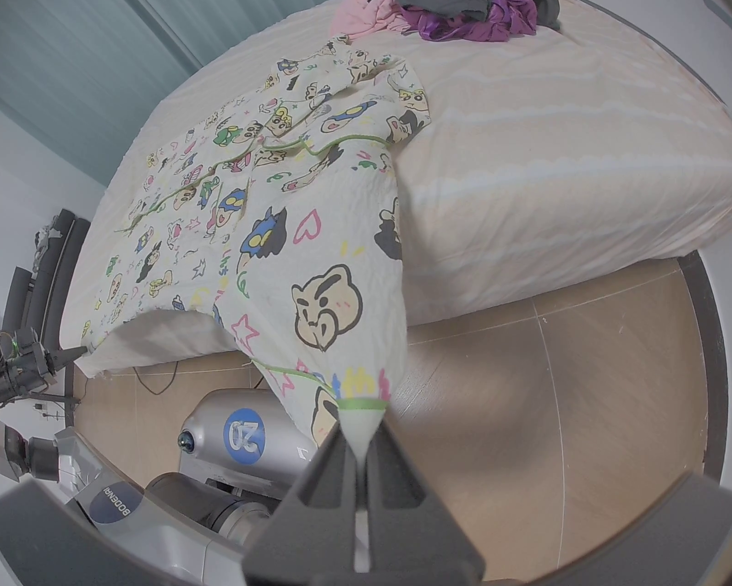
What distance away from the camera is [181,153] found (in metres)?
0.36

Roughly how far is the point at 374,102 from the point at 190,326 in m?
0.35

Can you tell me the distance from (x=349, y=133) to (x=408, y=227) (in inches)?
3.50

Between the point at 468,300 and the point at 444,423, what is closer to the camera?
the point at 468,300

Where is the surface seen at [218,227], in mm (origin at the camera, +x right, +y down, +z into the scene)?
(-162, -73, 229)

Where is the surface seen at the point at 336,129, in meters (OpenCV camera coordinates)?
(-0.023, -0.135, 0.171)

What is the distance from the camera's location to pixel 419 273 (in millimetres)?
222

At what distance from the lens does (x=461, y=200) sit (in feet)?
0.58

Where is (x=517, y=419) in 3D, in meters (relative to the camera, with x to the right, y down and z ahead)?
(0.344, 0.282, 0.444)

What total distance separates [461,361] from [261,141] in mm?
567

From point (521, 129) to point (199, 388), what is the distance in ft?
3.36

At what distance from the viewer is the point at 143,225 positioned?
12.01 inches

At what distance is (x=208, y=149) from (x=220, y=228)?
0.22 meters

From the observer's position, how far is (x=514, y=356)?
0.49m

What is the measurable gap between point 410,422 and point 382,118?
567 millimetres

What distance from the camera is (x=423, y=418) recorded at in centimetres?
50.3

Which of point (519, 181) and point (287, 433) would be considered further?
point (287, 433)

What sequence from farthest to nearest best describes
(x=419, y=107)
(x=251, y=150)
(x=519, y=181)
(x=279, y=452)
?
(x=279, y=452)
(x=251, y=150)
(x=419, y=107)
(x=519, y=181)

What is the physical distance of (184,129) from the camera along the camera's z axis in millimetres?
430

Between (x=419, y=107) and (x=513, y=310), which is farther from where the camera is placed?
(x=513, y=310)

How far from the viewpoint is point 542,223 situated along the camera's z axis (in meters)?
0.18

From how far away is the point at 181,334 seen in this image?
29.4 cm

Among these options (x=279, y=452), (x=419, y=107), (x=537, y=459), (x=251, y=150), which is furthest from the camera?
(x=537, y=459)
